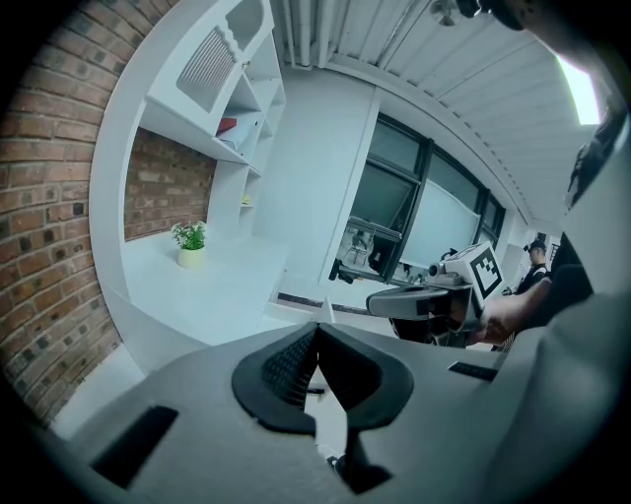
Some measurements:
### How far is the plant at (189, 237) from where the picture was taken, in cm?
48 centimeters

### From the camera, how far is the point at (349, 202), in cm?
145 centimeters

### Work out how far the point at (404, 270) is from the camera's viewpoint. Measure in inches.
81 inches

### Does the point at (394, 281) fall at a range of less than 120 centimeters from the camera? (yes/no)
no

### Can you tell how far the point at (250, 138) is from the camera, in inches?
28 inches

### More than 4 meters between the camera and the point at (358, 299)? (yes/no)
no

